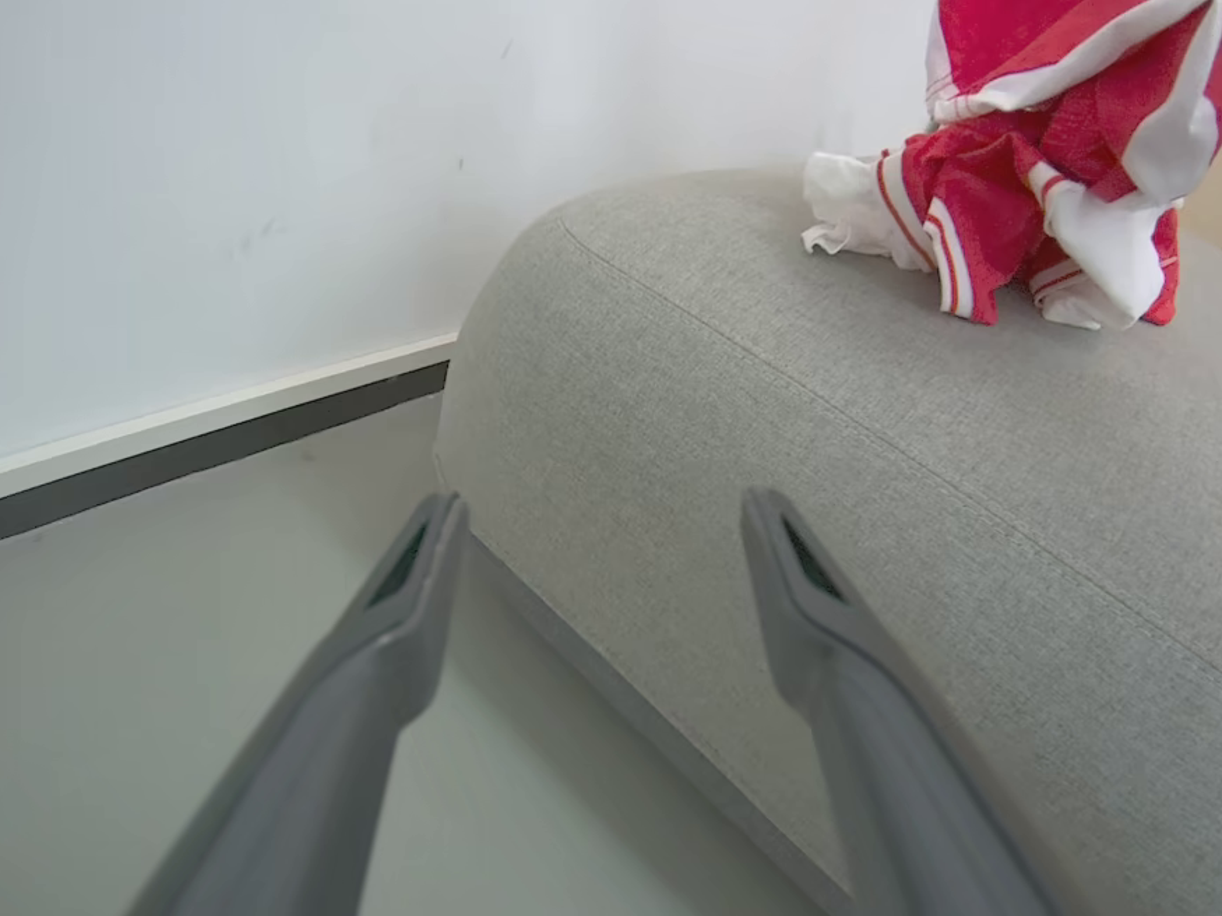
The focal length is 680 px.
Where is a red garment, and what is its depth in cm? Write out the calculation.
Position in the image: (1094, 34)
Edges: (927, 55), (1212, 154)
Span in pixels = √((1212 - 927)² + (154 - 55)²) = 302 px
Physical span ≈ 13.7 cm
Depth = focal length × physical span / span in pixels = 680 × 13.7 / 302 = 30.8 cm
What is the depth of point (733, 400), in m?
0.344
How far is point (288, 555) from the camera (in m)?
0.559
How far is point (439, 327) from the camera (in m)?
0.727
